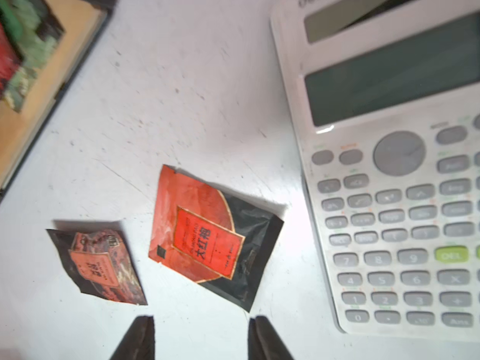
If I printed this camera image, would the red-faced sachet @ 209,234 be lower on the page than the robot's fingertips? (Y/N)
N.

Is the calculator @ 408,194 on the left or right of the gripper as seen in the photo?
Right!

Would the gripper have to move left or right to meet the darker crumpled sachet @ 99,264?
Left, that's it.

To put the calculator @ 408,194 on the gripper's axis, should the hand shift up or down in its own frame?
You'd move up.

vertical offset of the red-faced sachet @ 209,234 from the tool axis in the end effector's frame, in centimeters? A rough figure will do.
It's 2 cm down in the gripper's frame.

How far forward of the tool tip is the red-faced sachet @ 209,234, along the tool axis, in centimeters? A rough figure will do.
8 cm along the approach axis.

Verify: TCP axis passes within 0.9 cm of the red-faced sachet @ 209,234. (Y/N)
N

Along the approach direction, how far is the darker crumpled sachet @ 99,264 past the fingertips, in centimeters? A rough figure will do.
Around 12 cm forward.

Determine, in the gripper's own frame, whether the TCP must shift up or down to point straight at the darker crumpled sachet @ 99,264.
You'd move down.

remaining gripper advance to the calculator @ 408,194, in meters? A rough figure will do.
Still 0.05 m.

